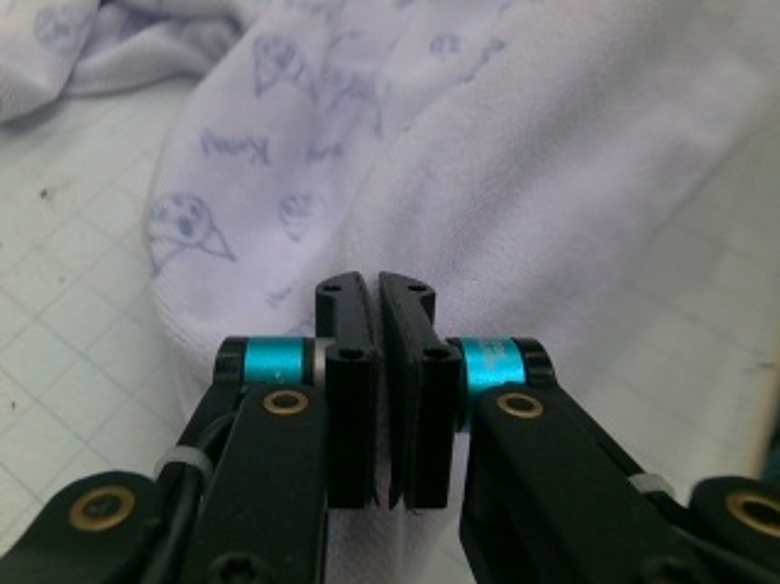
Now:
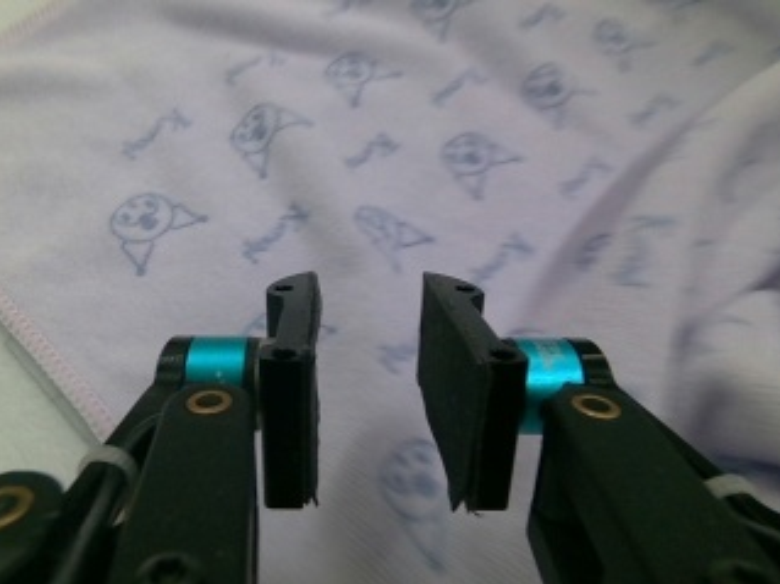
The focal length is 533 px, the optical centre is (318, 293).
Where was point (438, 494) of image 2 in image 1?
hidden
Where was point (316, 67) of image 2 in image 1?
[141, 117]
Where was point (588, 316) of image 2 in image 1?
hidden
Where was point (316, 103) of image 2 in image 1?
[139, 152]
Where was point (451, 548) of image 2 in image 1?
hidden
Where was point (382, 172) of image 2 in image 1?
hidden
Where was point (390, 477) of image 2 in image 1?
hidden
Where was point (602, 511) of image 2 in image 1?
on the gripper
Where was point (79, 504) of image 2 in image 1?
on the gripper
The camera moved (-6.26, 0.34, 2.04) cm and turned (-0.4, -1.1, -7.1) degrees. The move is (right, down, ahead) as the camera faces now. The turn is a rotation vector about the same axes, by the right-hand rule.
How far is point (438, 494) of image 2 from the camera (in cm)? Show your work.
Same point in image 1: hidden, so can't triangulate
Estimated depth ≈ 13.6 cm
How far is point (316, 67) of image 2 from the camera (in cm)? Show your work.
Same point in image 1: (141, 117)
Lens distortion: small
With the camera's turn undone = (141, 117) rotated by (0.4, 1.1, 7.1) degrees = (175, 94)
Disparity in x = 175 - 316 = -141 px
Pixels from centre = 175 - 318 = -143 px
Depth = (focal length × move right - pixels from centre × move ahead) / disparity = (533 × (-6.26) - (-143) × 2.04) / (-141) = (-3336.58 - (-291.72)) / (-141) = -3044.86 / (-141) = 21.6 cm
